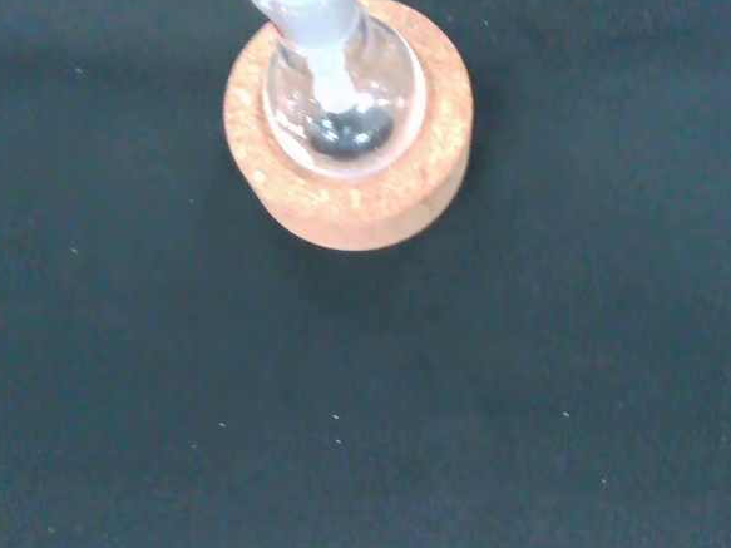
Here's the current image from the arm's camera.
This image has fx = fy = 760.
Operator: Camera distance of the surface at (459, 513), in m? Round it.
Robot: Looks like 0.23 m.
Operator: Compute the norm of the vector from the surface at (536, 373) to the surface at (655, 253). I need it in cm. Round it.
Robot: That's roughly 6 cm.
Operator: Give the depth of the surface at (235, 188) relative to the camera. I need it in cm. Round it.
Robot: 27 cm from the camera.
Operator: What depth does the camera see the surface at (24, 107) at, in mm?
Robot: Estimated at 281 mm.
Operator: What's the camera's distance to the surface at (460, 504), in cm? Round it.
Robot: The camera is 23 cm from the surface at (460, 504).
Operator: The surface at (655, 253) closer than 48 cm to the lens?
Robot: yes
